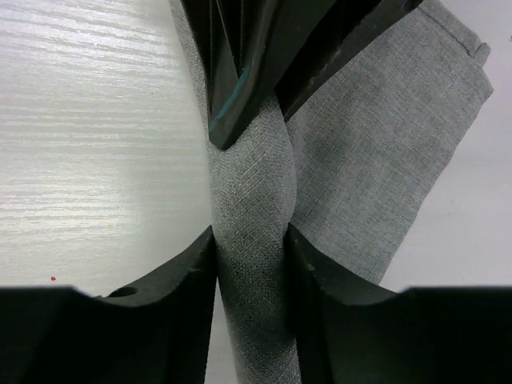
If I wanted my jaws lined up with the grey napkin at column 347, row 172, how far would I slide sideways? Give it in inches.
2.1 inches to the right
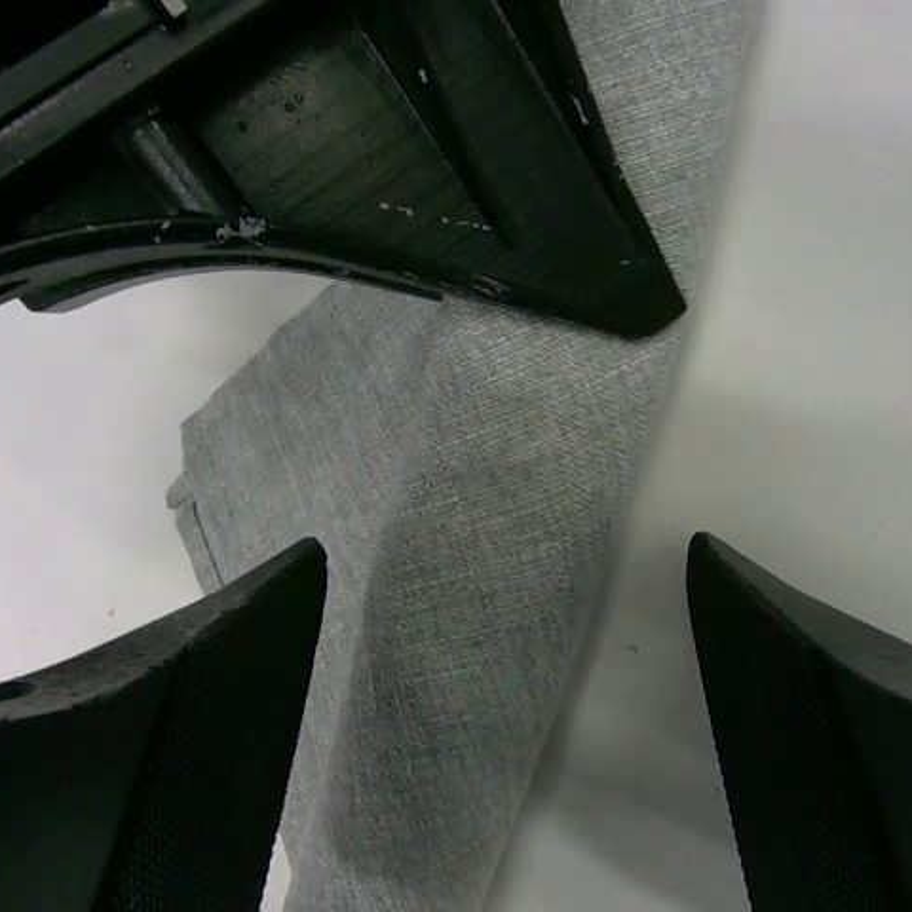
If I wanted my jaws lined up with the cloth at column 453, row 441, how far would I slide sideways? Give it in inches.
0.4 inches to the left
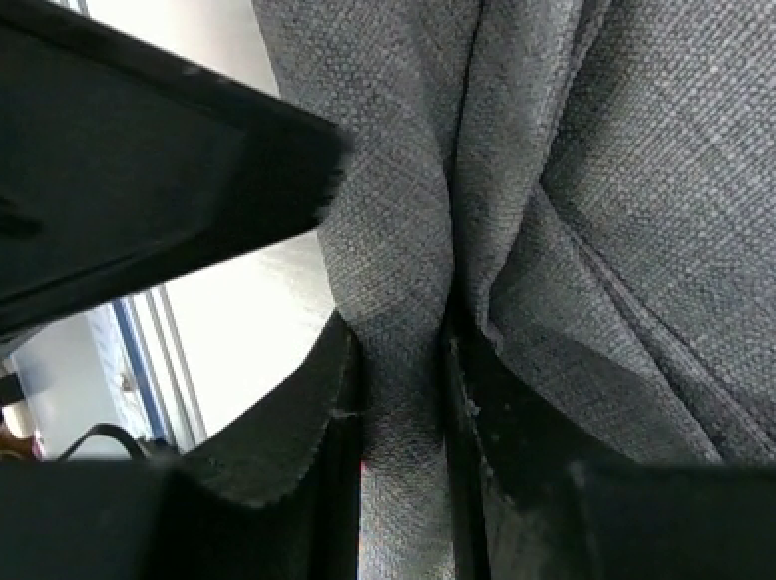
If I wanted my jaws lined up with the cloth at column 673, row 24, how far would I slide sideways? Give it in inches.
1.4 inches to the right
